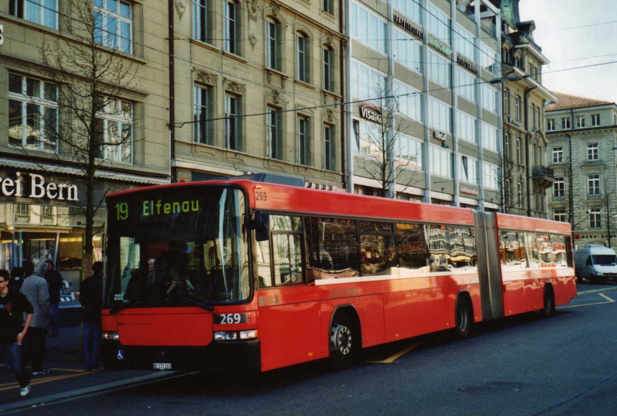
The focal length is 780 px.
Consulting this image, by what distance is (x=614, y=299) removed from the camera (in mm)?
30250

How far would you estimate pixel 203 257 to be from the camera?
32.0 feet

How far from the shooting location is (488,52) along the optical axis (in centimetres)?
5250

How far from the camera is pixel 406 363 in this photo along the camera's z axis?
41.9 ft

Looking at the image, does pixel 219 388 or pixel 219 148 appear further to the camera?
pixel 219 148

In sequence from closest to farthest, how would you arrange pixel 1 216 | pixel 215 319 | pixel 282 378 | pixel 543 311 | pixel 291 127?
pixel 215 319 < pixel 282 378 < pixel 1 216 < pixel 543 311 < pixel 291 127

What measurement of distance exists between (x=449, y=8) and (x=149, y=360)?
39790 millimetres

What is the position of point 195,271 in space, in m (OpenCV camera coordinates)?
(-1.43, 0.81, 9.81)

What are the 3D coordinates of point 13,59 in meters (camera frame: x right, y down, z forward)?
(-6.90, -3.46, 18.17)

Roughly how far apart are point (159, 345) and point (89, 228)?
4871 mm

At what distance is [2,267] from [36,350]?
23.0ft

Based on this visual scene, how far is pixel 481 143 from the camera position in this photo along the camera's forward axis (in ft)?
162

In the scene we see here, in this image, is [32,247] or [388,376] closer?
[388,376]

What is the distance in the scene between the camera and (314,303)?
11.3 meters

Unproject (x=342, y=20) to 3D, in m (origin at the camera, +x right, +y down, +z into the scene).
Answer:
(1.47, -8.06, 33.38)

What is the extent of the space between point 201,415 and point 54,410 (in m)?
1.90

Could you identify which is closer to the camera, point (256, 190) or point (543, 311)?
point (256, 190)

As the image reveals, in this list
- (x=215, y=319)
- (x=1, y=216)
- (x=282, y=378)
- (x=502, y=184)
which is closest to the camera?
(x=215, y=319)

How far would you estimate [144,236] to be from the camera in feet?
33.8

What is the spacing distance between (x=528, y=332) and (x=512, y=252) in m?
2.98

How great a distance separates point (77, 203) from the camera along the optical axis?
20.0 m

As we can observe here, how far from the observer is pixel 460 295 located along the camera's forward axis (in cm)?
1689

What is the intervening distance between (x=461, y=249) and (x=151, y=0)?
39.4 ft
